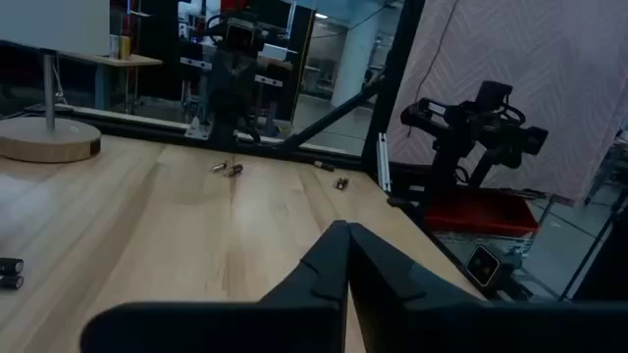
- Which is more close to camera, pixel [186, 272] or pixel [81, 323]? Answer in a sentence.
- Pixel [81, 323] sits closer.
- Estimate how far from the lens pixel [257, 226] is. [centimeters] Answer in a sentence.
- Its depth is about 46.0 centimeters.
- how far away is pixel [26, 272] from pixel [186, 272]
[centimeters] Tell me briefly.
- Around 14.1 centimeters.
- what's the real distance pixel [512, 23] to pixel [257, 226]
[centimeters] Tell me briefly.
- About 155.7 centimeters, straight-line.
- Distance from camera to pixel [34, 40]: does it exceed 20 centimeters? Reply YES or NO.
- YES.
